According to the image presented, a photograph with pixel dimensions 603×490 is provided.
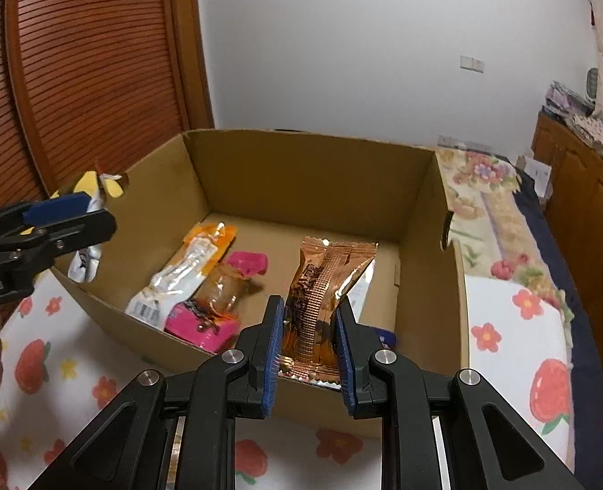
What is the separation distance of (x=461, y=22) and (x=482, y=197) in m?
1.297

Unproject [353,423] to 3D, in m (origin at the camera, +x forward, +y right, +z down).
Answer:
(0.137, 0.030, 0.105)

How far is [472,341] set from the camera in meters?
0.219

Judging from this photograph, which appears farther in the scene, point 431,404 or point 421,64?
point 421,64

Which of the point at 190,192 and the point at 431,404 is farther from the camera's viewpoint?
the point at 190,192

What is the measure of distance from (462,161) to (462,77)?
0.915 metres

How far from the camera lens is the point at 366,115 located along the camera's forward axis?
1.789 meters

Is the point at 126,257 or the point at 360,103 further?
the point at 360,103

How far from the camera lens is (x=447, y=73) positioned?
4.573ft

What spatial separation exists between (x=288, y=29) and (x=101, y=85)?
140.9 centimetres

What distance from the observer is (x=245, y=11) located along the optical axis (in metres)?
1.438

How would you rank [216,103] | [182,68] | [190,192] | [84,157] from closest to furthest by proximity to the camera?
[190,192] < [84,157] < [182,68] < [216,103]

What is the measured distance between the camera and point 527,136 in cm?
142.9

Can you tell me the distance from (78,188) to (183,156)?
493 millimetres

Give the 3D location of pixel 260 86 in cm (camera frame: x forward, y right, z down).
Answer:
(184.7, -31.4, -119.5)

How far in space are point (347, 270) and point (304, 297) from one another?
2.2cm

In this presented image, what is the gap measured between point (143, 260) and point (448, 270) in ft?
0.974

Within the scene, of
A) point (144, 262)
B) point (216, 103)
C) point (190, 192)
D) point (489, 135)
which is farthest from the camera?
point (216, 103)

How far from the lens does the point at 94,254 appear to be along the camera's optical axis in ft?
0.445

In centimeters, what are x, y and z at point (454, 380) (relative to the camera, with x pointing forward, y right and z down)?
(6.6, 4.4, 4.0)

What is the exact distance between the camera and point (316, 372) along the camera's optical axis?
0.103 meters

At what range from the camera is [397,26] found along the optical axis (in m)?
1.289

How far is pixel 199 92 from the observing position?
181.6 cm
